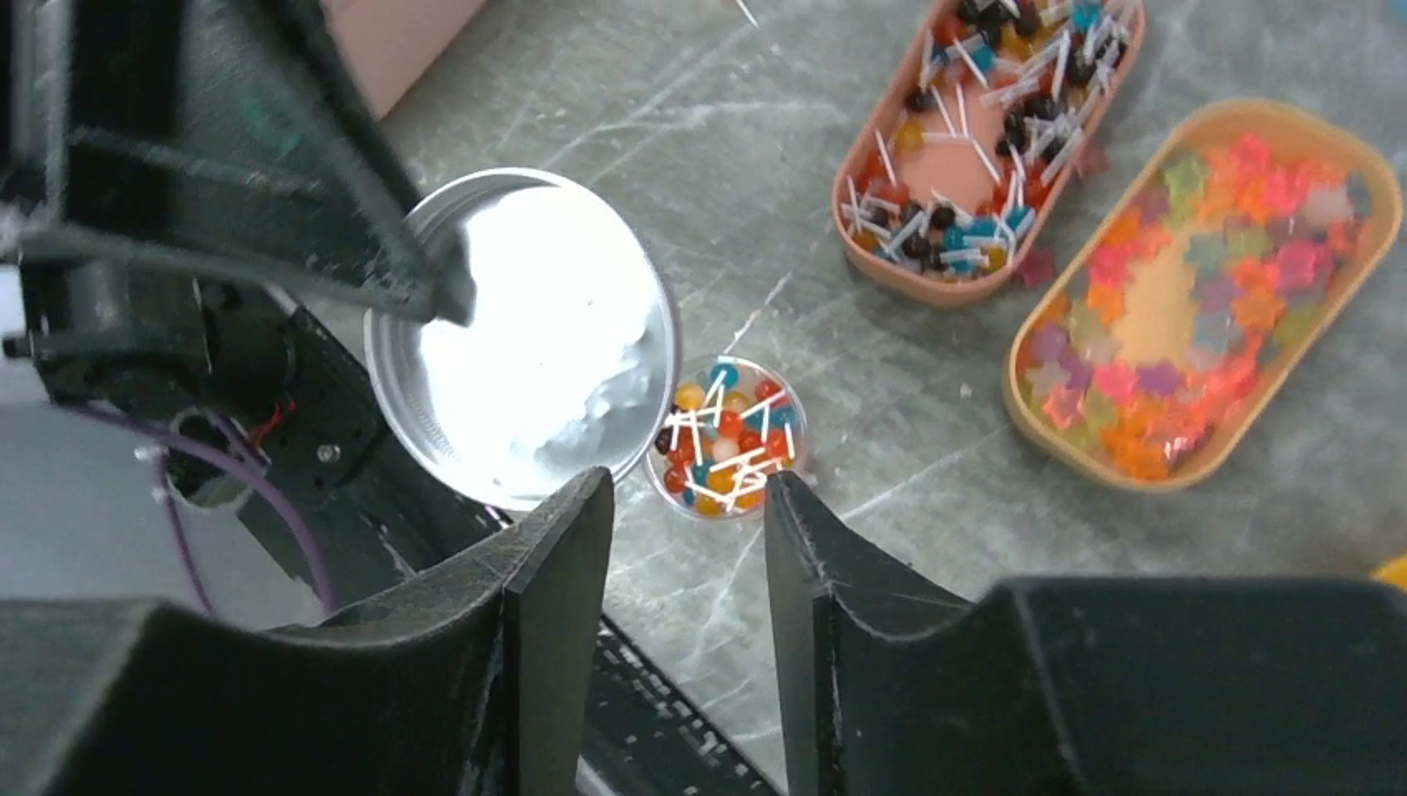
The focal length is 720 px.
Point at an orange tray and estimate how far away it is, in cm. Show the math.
Pixel: (1301, 136)
Edges: (1067, 463), (1331, 126)
Size in pixels = √((1331 - 1067)² + (463 - 126)²) = 428 px
True size ≈ 19.4 cm
Depth = focal length · true size / size in pixels = 720 · 19.4 / 428 = 32.6 cm
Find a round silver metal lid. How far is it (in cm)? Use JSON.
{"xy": [525, 397], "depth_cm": 18.5}
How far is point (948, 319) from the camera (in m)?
0.391
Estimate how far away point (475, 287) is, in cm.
18.7
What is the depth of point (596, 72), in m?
0.468
